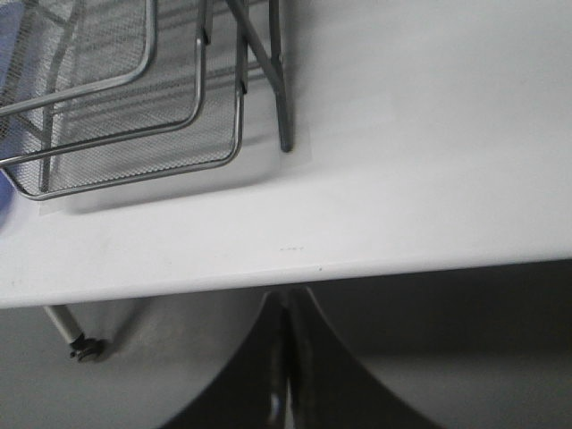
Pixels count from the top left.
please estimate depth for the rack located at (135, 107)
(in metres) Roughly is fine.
0.48
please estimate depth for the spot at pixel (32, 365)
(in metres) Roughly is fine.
1.44
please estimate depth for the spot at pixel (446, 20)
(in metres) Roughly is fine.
0.39
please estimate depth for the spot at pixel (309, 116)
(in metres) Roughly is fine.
0.41
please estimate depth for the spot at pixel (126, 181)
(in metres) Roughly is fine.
0.40
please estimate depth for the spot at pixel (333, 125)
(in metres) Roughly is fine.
0.39
